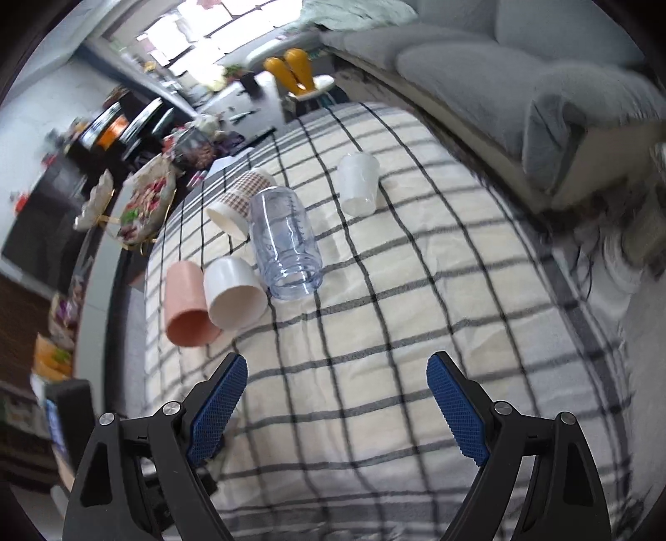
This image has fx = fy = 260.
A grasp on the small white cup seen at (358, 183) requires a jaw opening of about 1.9 inches.
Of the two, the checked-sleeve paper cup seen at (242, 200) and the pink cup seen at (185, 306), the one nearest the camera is the pink cup.
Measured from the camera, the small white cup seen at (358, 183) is 10.4 inches away.
